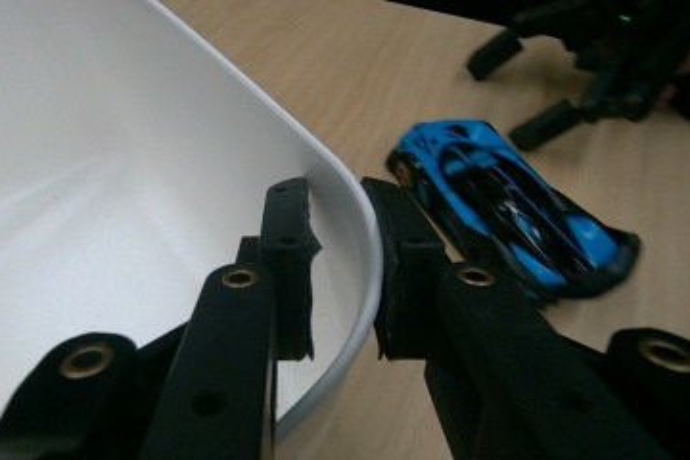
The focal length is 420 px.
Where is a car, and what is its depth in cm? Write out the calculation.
Pixel: (512, 225)
Edges: (405, 136), (606, 289)
Size in pixels = sqrt((606 - 405)**2 + (289 - 136)**2) = 253 px
Real size ~ 14.0 cm
Depth = focal length * real size / size in pixels = 420 * 14.0 / 253 = 23.2 cm
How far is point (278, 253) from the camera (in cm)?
8.3
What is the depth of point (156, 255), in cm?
23.9
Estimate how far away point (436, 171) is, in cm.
24.8
